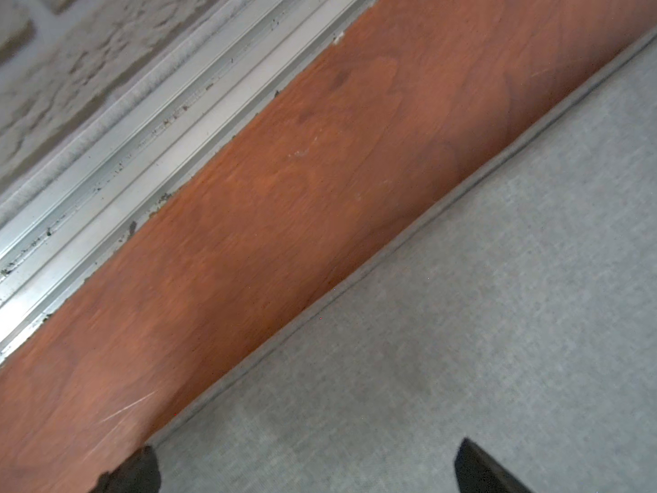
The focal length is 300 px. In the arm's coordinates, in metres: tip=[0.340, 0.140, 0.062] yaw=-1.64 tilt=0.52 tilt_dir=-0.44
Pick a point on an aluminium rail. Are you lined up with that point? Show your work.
Aluminium rail: at (22, 236)
Spot straight below the gripper: (301, 420)
Gap right in the image ~ -0.121 m
Gap up in the image ~ 0.069 m
Image right, in the arm's axes = (cos(yaw), sin(yaw)) = (cos(-1.64), sin(-1.64)) = (-0.069, -0.998)
Image up, in the arm's axes = (-sin(yaw), cos(yaw)) = (0.998, -0.069)
Move = gap right * image right + gap up * image up = -0.121 * (-0.069, -0.998) + 0.069 * (0.998, -0.069) = (0.077, 0.116) m
Target = tip + move = (0.340, 0.140) + (0.077, 0.116) = (0.417, 0.256) m
Distance to move = sqrt(0.077**2 + 0.116**2) = 0.139 m
Lined up (within 0.02 m)? 0.139 >= 0.02, so no
